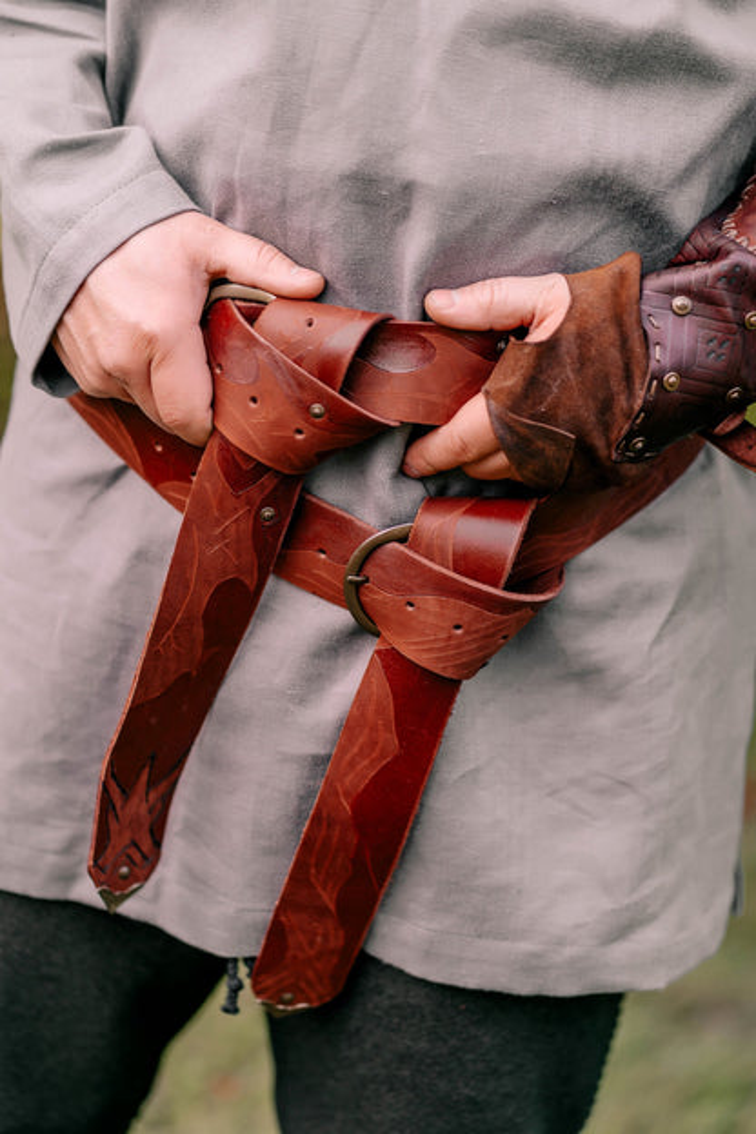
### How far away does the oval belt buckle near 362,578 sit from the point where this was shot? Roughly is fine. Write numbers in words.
eighty-one centimetres

